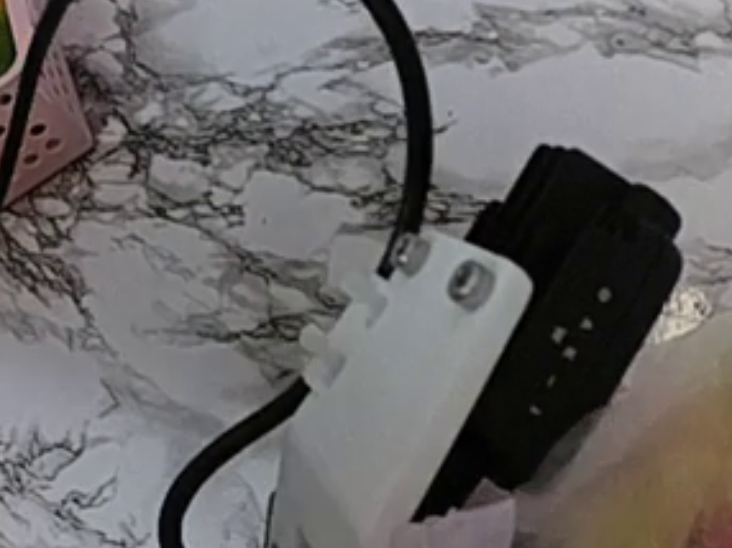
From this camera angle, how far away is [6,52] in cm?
43.4

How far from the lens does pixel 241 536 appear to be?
356 millimetres

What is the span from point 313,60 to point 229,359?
0.526 feet

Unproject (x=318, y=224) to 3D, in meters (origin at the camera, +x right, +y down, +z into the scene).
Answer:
(-0.022, -0.023, 0.405)

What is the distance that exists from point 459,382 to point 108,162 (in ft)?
1.201

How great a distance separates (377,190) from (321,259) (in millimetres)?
41

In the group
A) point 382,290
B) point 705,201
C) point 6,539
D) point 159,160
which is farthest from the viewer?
point 159,160

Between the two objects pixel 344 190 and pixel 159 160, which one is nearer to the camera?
pixel 344 190

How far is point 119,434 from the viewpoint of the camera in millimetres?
389

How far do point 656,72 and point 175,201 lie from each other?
241mm

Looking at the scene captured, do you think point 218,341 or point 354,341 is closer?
point 354,341

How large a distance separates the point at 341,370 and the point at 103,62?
0.390 metres

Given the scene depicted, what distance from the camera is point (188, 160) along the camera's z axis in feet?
1.439

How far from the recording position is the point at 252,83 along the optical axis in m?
0.447

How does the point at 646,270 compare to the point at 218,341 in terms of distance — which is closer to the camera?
the point at 646,270

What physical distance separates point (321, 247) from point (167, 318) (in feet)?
0.262

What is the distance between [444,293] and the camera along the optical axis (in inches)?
5.40

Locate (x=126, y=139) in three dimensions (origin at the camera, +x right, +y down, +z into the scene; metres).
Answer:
(-0.128, -0.071, 0.456)

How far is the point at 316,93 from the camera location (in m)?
0.434

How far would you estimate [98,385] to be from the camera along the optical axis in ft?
1.320

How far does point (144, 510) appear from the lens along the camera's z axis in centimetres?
37.1

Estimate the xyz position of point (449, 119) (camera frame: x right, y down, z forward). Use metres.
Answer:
(0.039, -0.072, 0.408)

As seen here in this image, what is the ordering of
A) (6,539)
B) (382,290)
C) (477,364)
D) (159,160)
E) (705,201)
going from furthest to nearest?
1. (159,160)
2. (6,539)
3. (705,201)
4. (382,290)
5. (477,364)
